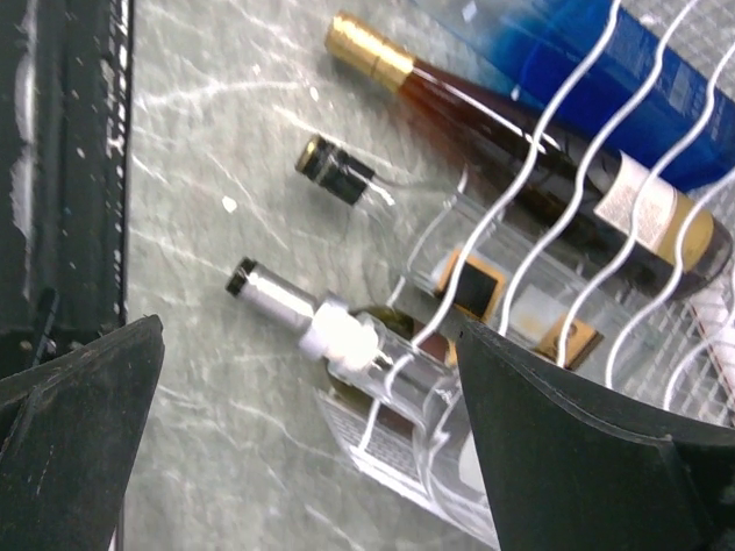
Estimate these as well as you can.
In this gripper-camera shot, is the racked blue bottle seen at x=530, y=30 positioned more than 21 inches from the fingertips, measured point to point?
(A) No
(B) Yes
(A)
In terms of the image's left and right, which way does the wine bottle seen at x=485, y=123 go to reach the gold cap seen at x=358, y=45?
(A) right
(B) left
(B)
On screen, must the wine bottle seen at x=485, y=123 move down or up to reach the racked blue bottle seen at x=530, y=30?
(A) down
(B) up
(B)
